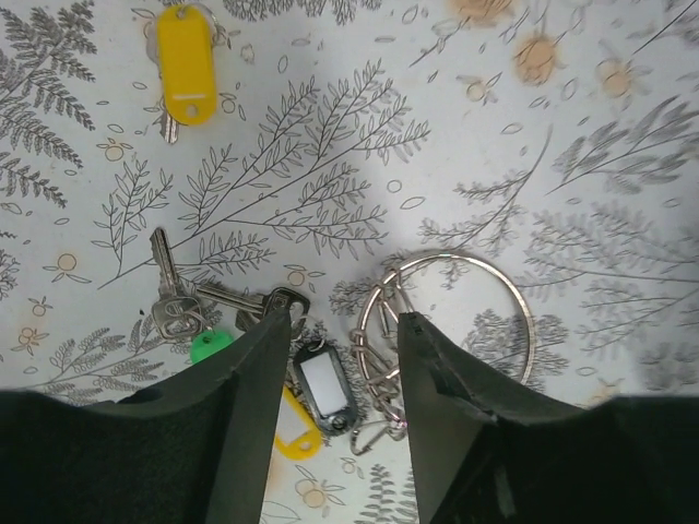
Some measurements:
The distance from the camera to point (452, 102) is 19 centimetres.
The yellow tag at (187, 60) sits 18 centimetres from the camera.
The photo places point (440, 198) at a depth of 20 centimetres.
